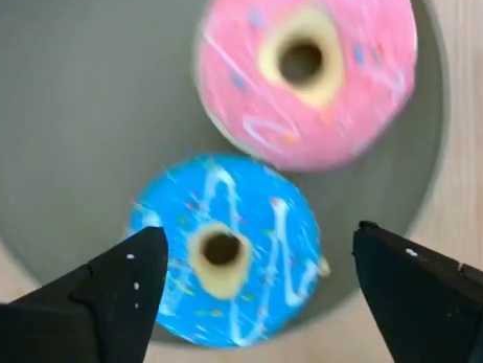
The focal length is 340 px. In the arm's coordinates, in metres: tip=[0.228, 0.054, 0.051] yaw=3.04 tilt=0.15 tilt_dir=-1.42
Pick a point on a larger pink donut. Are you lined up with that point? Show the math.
Larger pink donut: at (311, 71)
Where the gripper would land: (254, 198)
Error right in the image ~ 0.023 m
Error up in the image ~ 0.054 m
Image right, in the arm's axes = (cos(yaw), sin(yaw)) = (cos(3.04), sin(3.04)) = (-0.995, 0.101)
Image up, in the arm's axes = (-sin(yaw), cos(yaw)) = (-0.101, -0.995)
Move = error right * image right + error up * image up = 0.023 * (-0.995, 0.101) + 0.054 * (-0.101, -0.995) = (-0.028, -0.051) m
New position = tip + move = (0.228, 0.054) + (-0.028, -0.051) = (0.200, 0.003) m
Length of the move = sqrt((-0.028)**2 + (-0.051)**2) = 0.058 m
Lined up (within 0.02 m)? 0.058 >= 0.02, so no
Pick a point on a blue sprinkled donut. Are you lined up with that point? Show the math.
Blue sprinkled donut: at (226, 247)
Where the gripper would land: (254, 198)
Error right in the image ~ -0.013 m
Error up in the image ~ -0.024 m
Image right, in the arm's axes = (cos(yaw), sin(yaw)) = (cos(3.04), sin(3.04)) = (-0.995, 0.101)
Image up, in the arm's axes = (-sin(yaw), cos(yaw)) = (-0.101, -0.995)
Move = error right * image right + error up * image up = -0.013 * (-0.995, 0.101) + (-0.024) * (-0.101, -0.995) = (0.015, 0.023) m
New position = tip + move = (0.228, 0.054) + (0.015, 0.023) = (0.243, 0.077) m
Length of the move = sqrt(0.015**2 + 0.023**2) = 0.027 m
Lined up (within 0.02 m)? 0.027 >= 0.02, so no
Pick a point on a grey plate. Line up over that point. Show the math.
Grey plate: at (48, 122)
Where the gripper would land: (254, 198)
Error right in the image ~ -0.099 m
Error up in the image ~ 0.031 m
Image right, in the arm's axes = (cos(yaw), sin(yaw)) = (cos(3.04), sin(3.04)) = (-0.995, 0.101)
Image up, in the arm's axes = (-sin(yaw), cos(yaw)) = (-0.101, -0.995)
Move = error right * image right + error up * image up = -0.099 * (-0.995, 0.101) + 0.031 * (-0.101, -0.995) = (0.095, -0.041) m
New position = tip + move = (0.228, 0.054) + (0.095, -0.041) = (0.323, 0.013) m
Length of the move = sqrt(0.095**2 + (-0.041)**2) = 0.103 m
Already lined up (within 0.02 m)? 0.103 >= 0.02, so no
